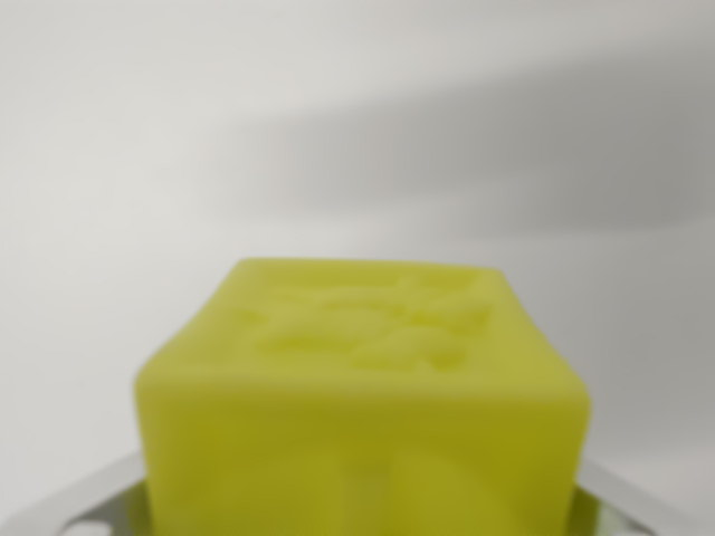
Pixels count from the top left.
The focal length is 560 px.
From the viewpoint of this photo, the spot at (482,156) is 25.4cm away.
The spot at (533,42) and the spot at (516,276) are 10.4cm apart.
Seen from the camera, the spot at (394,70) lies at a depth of 24.3cm.
